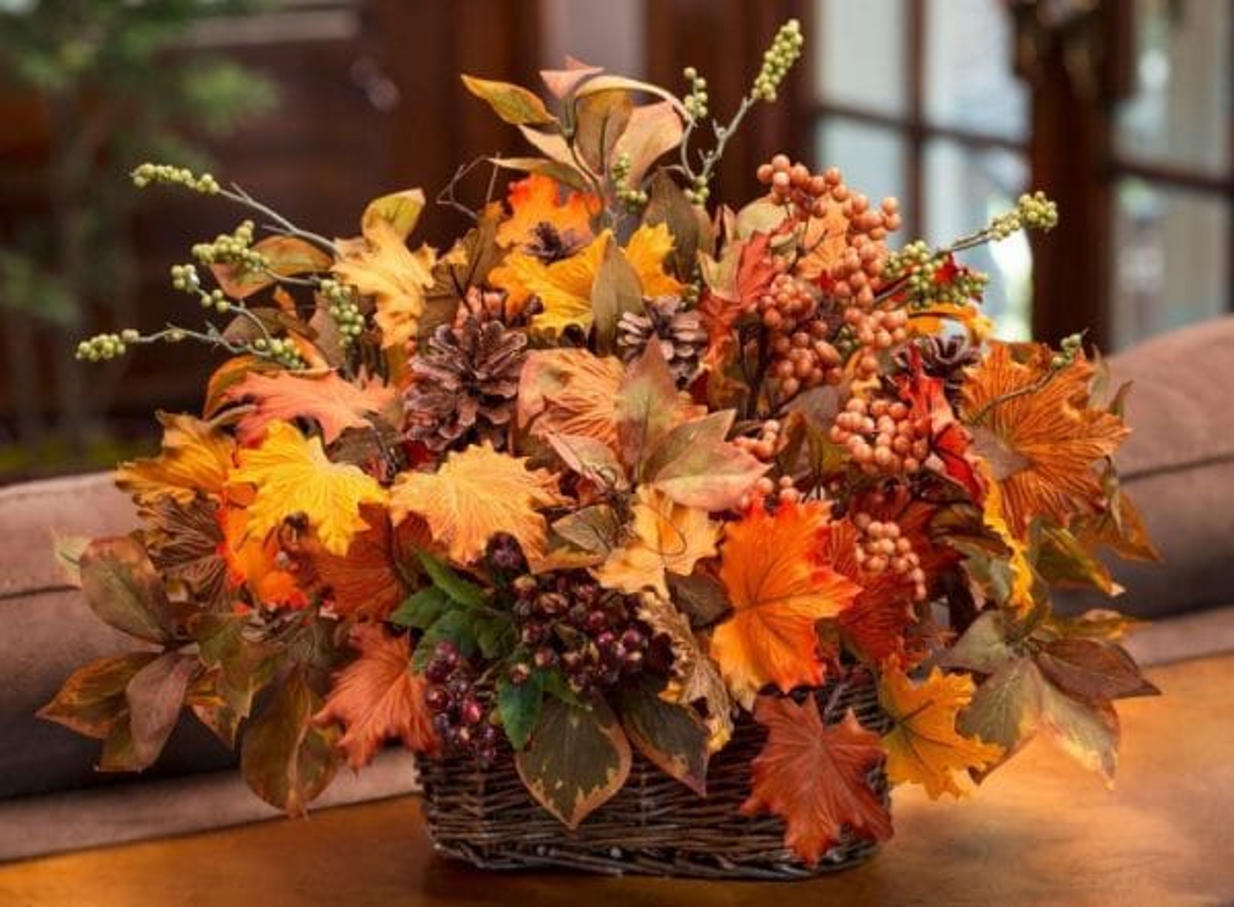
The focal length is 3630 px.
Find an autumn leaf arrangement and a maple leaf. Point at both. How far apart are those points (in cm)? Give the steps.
Autumn leaf arrangement: at (618, 492), depth ≈ 185.2 cm
Maple leaf: at (776, 599), depth ≈ 184.2 cm
Gap across the image ≈ 9.7 cm
Depth gap = 185.2 - 184.2 = 1.0 cm
Total distance = √(gap across the image² + depth gap²) = √(9.7² + 1.0²) = 9.8 cm
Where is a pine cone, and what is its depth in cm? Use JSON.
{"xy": [465, 385], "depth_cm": 189.1}
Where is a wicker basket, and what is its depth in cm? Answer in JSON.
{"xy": [642, 813], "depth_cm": 197.7}
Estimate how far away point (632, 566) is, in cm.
182.3
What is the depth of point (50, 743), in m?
2.21
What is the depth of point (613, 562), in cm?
182.3
